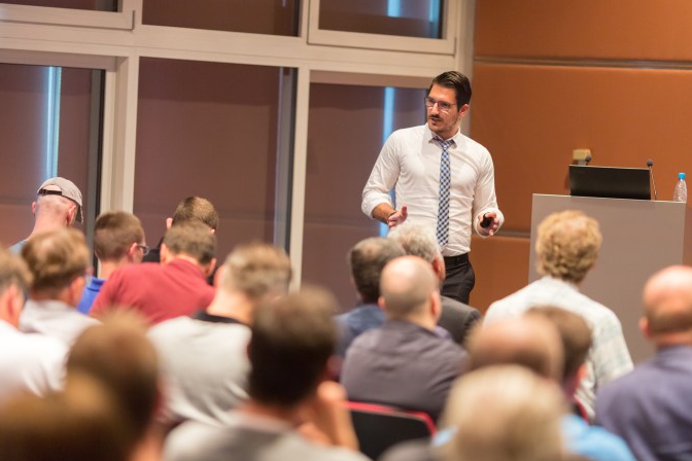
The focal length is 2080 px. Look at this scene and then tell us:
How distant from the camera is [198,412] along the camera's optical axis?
5525mm

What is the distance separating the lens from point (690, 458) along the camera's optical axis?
4.83 meters

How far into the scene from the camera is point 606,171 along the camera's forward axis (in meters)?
9.75

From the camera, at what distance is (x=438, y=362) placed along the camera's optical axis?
18.1ft

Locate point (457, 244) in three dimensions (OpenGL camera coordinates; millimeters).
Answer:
(573, -71, -10674)

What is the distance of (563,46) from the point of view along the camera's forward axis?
1252 cm

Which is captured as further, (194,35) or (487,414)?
(194,35)

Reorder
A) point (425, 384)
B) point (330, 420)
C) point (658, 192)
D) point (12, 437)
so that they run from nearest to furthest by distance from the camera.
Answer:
1. point (12, 437)
2. point (330, 420)
3. point (425, 384)
4. point (658, 192)

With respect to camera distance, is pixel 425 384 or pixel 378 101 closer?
pixel 425 384

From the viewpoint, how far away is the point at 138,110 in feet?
41.3

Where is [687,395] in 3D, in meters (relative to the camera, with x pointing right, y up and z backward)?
(0.79, -0.38, -4.82)

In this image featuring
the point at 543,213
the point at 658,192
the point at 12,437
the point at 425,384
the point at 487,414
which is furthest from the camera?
the point at 658,192

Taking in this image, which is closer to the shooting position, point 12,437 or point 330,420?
point 12,437

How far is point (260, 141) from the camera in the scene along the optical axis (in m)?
13.1

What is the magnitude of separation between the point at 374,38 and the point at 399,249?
5994mm

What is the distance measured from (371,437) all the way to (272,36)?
25.3 ft

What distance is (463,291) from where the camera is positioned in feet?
34.4

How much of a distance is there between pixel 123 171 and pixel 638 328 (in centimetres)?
393

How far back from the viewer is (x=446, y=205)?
10651 mm

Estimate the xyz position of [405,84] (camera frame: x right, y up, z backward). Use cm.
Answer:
(38, 93, -1328)

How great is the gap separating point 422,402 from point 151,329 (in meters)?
0.85

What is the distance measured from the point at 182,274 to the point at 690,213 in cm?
349

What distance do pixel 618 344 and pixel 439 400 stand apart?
101 centimetres
